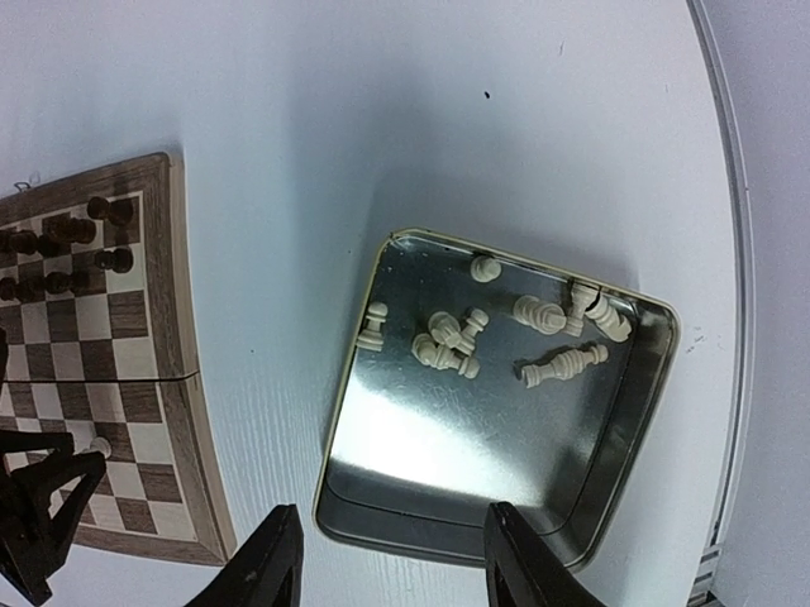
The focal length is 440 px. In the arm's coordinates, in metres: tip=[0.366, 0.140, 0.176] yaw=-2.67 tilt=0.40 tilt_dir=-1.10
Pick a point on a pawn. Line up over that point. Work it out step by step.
Pawn: pixel (119, 259)
Going straight down, the gripper lands at: (392, 371)
Gap right in the image: about -0.169 m
Gap up in the image: about 0.074 m
Image right, in the arm's axes = (cos(yaw), sin(yaw)) = (cos(-2.67), sin(-2.67)) = (-0.891, -0.454)
Image up, in the arm's axes = (-sin(yaw), cos(yaw)) = (0.454, -0.891)
Move = gap right * image right + gap up * image up = -0.169 * (-0.891, -0.454) + 0.074 * (0.454, -0.891) = (0.184, 0.011) m
Goal = tip + move = (0.366, 0.140) + (0.184, 0.011) = (0.550, 0.151) m
Distance to move = sqrt(0.184^2 + 0.011^2) = 0.184 m
Already lined up (within 0.02 m)? 0.184 >= 0.02, so no
